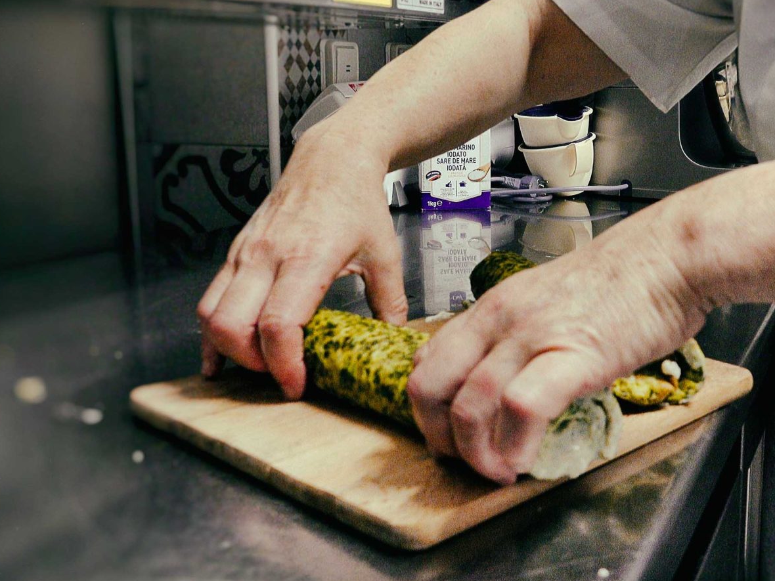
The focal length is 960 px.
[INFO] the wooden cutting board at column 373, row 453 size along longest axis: 334 mm
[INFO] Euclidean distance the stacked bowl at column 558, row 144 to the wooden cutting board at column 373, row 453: 937 mm
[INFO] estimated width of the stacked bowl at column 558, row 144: 103 mm
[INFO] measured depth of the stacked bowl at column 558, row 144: 1413 mm
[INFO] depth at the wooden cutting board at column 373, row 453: 529 mm
